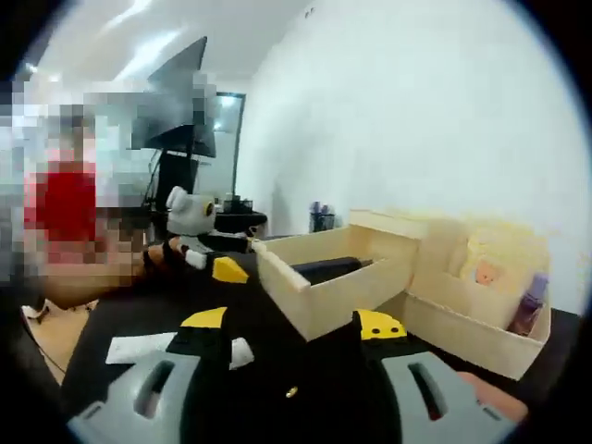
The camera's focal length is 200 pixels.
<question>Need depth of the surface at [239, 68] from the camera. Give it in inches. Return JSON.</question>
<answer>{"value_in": 66.8}</answer>
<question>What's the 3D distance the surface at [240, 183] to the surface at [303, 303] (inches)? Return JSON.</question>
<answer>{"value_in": 86.8}</answer>
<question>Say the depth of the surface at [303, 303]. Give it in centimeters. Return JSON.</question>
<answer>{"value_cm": 13.7}</answer>
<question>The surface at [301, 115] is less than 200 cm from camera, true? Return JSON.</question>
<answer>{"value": true}</answer>
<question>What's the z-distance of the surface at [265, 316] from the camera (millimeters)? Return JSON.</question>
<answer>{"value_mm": 240}</answer>
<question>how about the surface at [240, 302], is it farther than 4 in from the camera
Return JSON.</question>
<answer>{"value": true}</answer>
